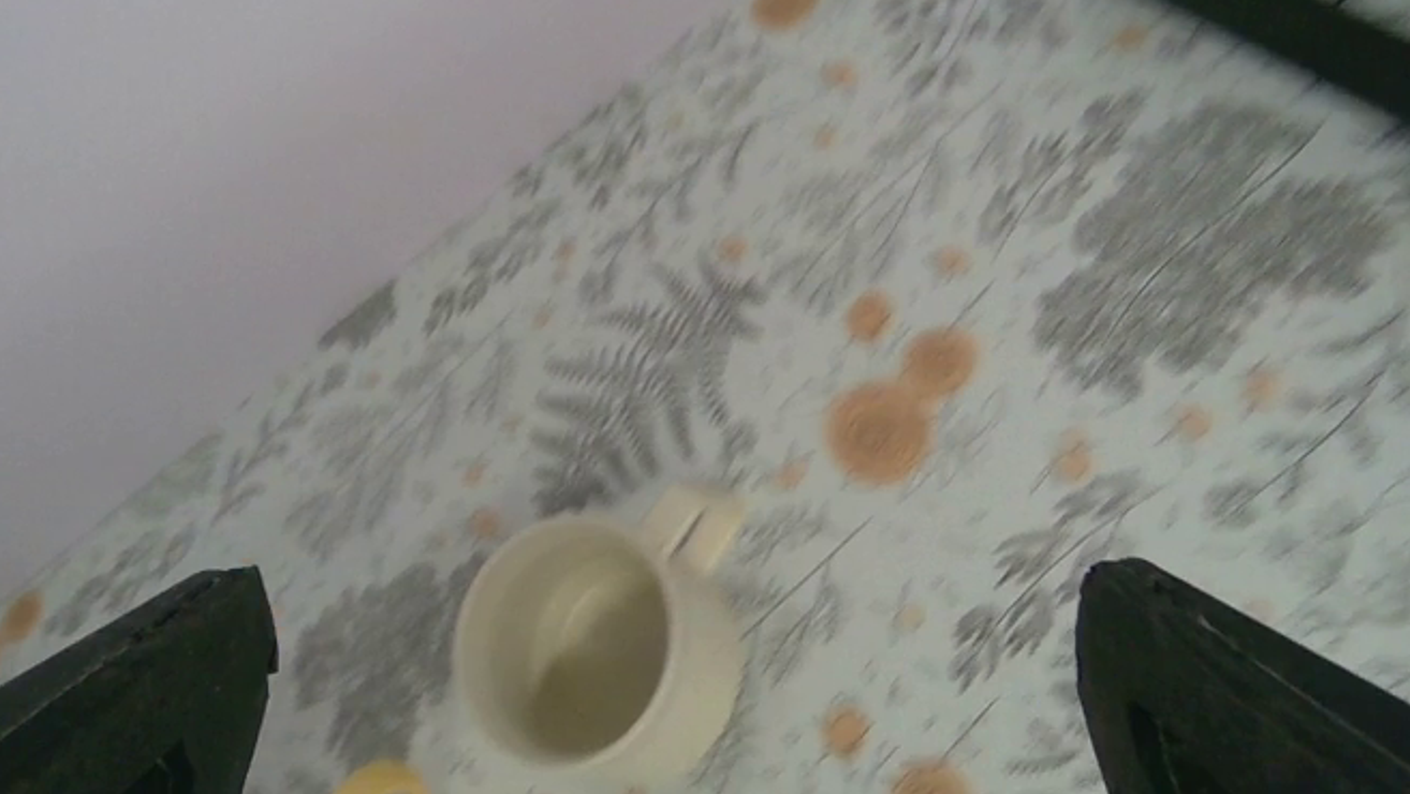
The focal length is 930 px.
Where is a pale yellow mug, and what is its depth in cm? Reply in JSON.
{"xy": [597, 636], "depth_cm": 40.3}
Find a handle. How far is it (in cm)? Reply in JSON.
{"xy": [674, 520], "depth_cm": 35.0}
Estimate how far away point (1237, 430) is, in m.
0.352
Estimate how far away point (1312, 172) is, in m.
0.386
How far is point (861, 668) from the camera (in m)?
0.361
